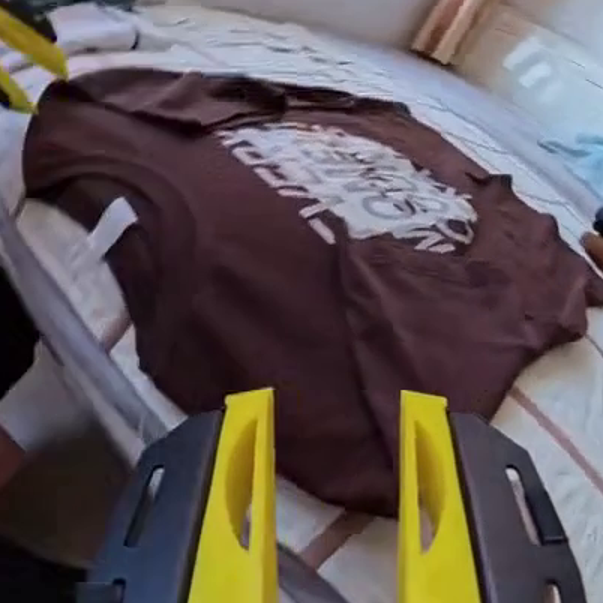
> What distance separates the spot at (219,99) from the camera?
0.447m
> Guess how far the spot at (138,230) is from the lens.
0.281m
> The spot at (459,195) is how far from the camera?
0.476m
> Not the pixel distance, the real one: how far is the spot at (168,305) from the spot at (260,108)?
0.296m
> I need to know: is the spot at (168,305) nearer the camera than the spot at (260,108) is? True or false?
True
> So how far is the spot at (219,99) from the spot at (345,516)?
0.430m
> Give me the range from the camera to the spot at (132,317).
0.262m
